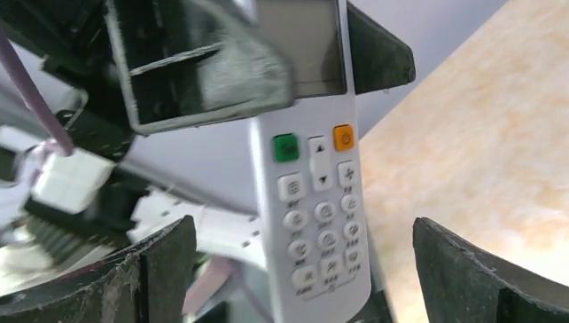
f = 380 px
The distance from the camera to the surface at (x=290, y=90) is 10.7 cm.
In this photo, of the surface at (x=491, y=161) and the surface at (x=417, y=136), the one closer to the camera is the surface at (x=491, y=161).
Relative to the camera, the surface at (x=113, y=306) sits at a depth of 8.9 cm.
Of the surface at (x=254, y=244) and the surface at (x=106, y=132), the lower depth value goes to the surface at (x=106, y=132).
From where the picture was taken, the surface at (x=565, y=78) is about 45.0 cm away.
